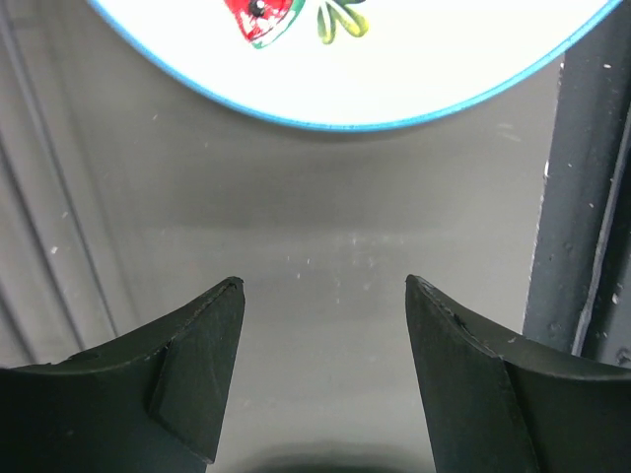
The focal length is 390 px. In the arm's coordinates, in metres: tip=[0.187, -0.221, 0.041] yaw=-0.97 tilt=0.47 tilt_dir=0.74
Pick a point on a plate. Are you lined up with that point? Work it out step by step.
Plate: pixel (318, 64)
Spot straight below the gripper: (328, 252)
Error right in the image ≈ -0.002 m
Error up in the image ≈ 0.079 m
Image right, in the arm's axes = (cos(yaw), sin(yaw)) = (cos(-0.97), sin(-0.97)) = (0.565, -0.825)
Image up, in the arm's axes = (-sin(yaw), cos(yaw)) = (0.825, 0.565)
Move = error right · image right + error up · image up = -0.002 · (0.565, -0.825) + 0.079 · (0.825, 0.565) = (0.064, 0.046) m
Target = tip + move = (0.187, -0.221) + (0.064, 0.046) = (0.251, -0.175) m
Length of the move = √(0.064² + 0.046²) = 0.079 m
Lined up (within 0.02 m)? 0.079 ≥ 0.02, so no
